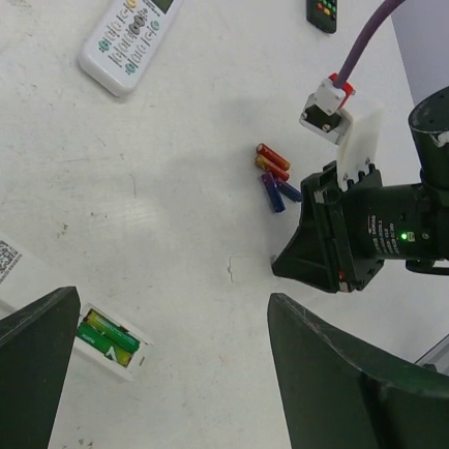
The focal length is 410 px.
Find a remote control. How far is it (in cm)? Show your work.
Location: (117, 54)
Opposite edges: (101, 20), (155, 51)
Size in the image = √((155 - 101)² + (51 - 20)²) = 62 px
Real size ≈ 4.8 cm
Depth = focal length · real size / size in the image = 410 · 4.8 / 62 = 31.7 cm
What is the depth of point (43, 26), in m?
0.305
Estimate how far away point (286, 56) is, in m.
0.476
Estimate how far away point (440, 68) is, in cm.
64.6
